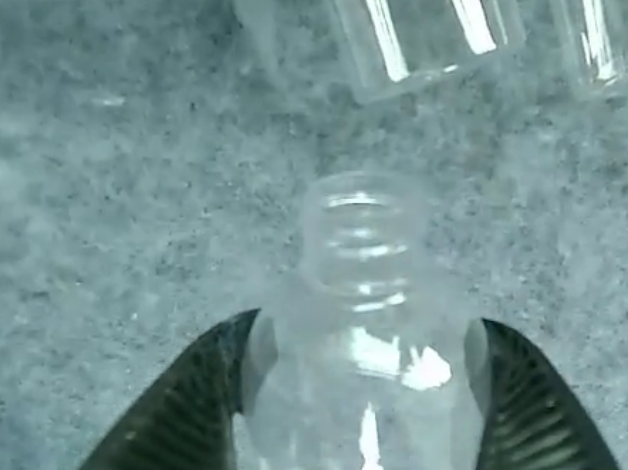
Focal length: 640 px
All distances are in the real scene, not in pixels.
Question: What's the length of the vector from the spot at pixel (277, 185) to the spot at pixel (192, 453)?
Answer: 9.2 centimeters

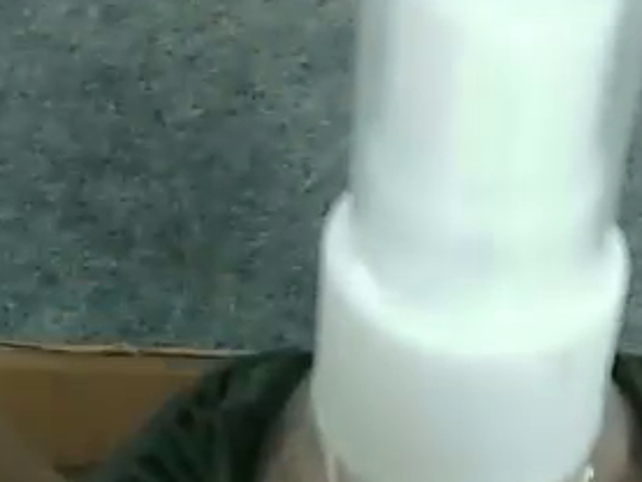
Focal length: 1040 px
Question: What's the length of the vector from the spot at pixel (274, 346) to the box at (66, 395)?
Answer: 5.0 centimeters

